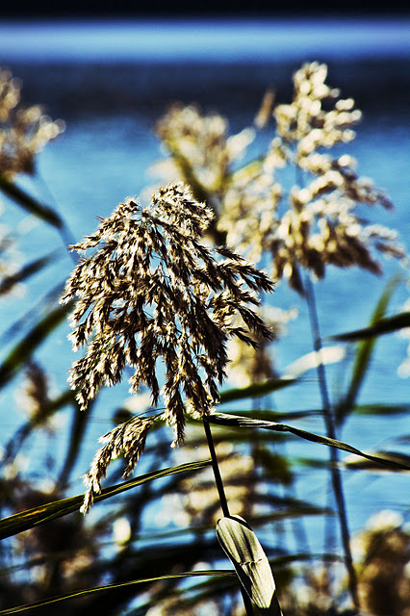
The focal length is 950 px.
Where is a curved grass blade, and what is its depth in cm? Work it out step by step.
Position in the image: (364, 356)
Edges: (339, 423), (393, 277)
Apparent span = sqrt((393 - 339)^2 + (423 - 277)^2) = 156 px
Physical span: about 17.0 cm
Distance = focal length * physical span / apparent span = 950 * 17.0 / 156 = 103.5 cm
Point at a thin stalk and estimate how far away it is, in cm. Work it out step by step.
Position in the image: (333, 435)
Edges: (307, 273), (356, 605)
Apparent span = sqrt((356 - 307)^2 + (605 - 273)^2) = 336 px
Physical span: about 32.8 cm
Distance = focal length * physical span / apparent span = 950 * 32.8 / 336 = 92.7 cm
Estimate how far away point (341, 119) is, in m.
1.009
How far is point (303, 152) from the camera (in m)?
1.019
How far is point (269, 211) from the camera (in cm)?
100.7
